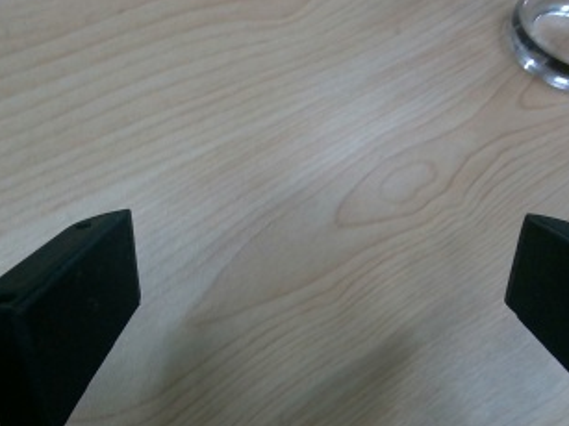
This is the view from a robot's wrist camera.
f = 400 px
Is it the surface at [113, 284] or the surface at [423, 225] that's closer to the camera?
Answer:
The surface at [113, 284].
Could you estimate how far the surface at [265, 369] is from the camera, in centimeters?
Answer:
About 11 centimeters.
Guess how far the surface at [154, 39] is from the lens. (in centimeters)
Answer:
About 17 centimeters.
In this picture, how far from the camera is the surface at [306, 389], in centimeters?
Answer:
About 11 centimeters.
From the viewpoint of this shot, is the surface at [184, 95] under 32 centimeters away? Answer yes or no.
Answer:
Yes.
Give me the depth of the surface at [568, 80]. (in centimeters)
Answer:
About 17 centimeters.
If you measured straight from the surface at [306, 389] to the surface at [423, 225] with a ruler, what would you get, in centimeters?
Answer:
About 7 centimeters.
